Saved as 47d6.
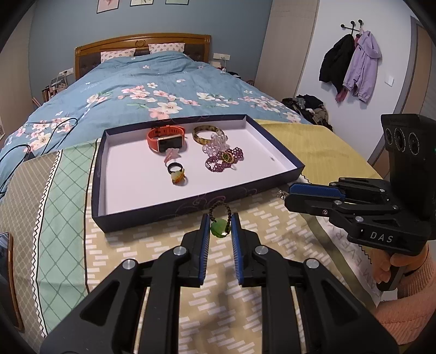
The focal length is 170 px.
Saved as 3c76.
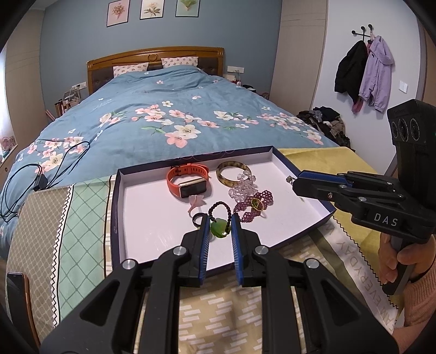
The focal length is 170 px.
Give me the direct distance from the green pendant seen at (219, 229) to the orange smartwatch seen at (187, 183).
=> 12.5 centimetres
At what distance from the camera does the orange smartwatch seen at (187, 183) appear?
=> 23.5 centimetres
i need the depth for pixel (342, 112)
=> 132.0 centimetres
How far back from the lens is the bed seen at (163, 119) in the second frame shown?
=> 59.6 centimetres
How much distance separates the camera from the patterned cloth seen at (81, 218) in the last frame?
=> 18.8 centimetres
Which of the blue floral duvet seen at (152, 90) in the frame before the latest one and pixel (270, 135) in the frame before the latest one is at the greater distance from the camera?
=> the blue floral duvet seen at (152, 90) in the frame before the latest one
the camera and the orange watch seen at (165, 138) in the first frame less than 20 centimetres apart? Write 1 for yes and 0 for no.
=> 0
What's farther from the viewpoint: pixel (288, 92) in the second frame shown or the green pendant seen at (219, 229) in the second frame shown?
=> pixel (288, 92) in the second frame shown
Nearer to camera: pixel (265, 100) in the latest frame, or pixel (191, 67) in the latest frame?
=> pixel (265, 100) in the latest frame
